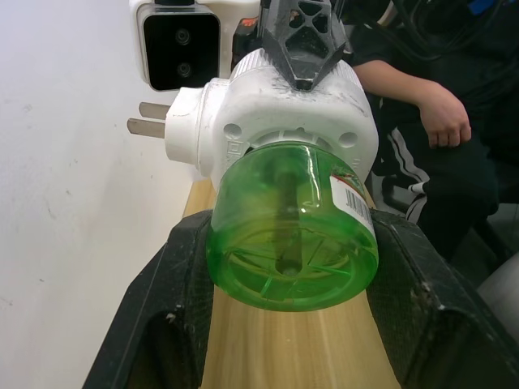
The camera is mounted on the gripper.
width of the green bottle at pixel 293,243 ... 1.5 in
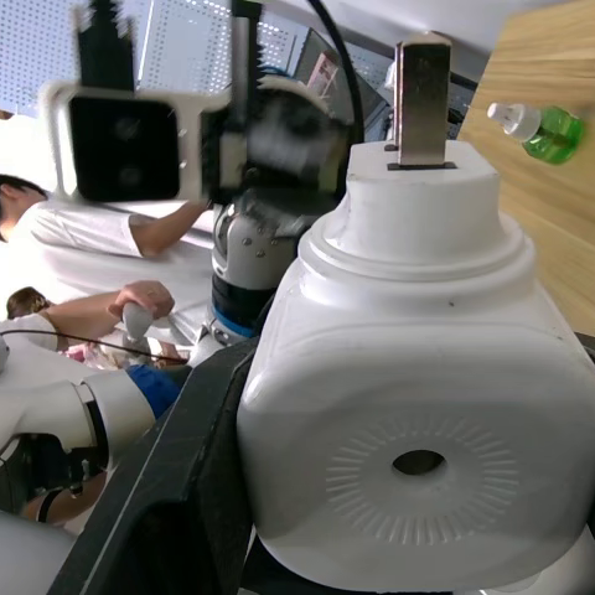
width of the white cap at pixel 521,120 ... 1.1 in
